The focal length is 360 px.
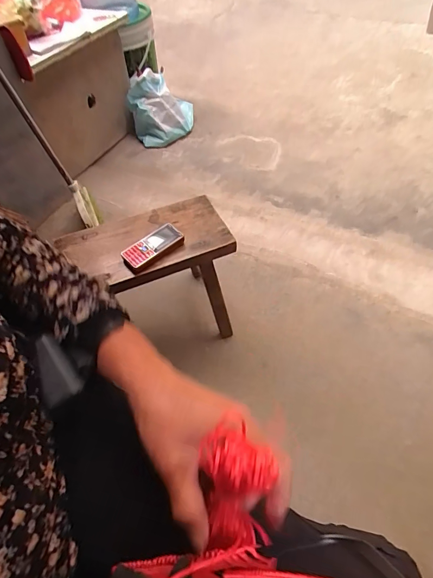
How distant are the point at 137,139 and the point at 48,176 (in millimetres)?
579

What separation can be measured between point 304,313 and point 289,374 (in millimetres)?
184

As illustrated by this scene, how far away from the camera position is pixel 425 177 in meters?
1.37

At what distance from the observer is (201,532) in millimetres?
244

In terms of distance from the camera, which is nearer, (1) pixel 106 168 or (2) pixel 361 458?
(2) pixel 361 458

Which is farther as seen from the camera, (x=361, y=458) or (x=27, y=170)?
(x=27, y=170)

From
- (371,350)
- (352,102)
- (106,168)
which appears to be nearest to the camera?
(371,350)

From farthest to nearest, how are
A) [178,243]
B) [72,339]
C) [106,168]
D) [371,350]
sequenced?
[106,168] > [371,350] > [178,243] > [72,339]

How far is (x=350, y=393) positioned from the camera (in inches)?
33.57

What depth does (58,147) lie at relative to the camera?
49.93 inches

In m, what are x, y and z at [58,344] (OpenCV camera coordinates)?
(-0.139, 0.049, 0.314)

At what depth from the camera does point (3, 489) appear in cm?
25.3

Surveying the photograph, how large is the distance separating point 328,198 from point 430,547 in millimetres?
1061

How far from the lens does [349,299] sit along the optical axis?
1018 millimetres

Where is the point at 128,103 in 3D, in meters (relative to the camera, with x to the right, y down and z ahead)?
(-0.387, -0.814, 1.561)

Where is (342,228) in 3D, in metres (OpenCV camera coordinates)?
(0.437, -0.208, 1.233)

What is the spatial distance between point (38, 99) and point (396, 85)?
166.9 centimetres

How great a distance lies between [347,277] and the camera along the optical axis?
42.58 inches

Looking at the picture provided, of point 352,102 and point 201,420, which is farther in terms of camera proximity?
point 352,102

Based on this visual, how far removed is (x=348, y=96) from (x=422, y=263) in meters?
1.10

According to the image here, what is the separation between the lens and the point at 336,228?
4.001ft

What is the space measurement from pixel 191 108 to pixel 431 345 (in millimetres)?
1455

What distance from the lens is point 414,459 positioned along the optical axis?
2.494ft
